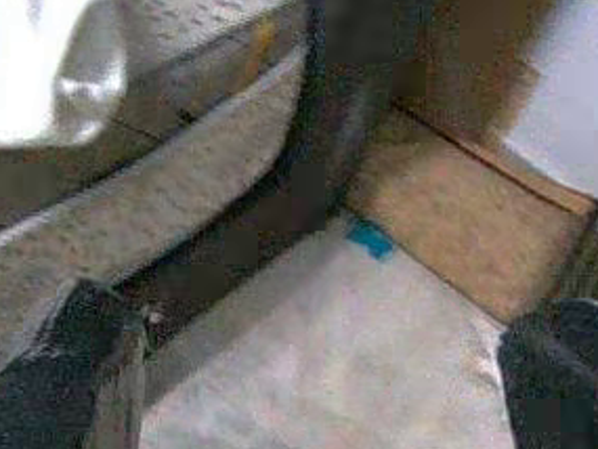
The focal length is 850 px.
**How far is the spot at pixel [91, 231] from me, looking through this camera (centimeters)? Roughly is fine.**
61 centimeters

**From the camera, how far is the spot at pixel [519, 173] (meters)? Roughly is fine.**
1.06 meters

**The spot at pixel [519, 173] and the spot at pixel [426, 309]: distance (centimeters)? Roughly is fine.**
21 centimeters

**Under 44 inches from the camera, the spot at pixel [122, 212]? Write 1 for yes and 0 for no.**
1

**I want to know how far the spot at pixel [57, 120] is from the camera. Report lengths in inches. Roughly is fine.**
18 inches

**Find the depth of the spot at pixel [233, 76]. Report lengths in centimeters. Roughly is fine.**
66 centimeters

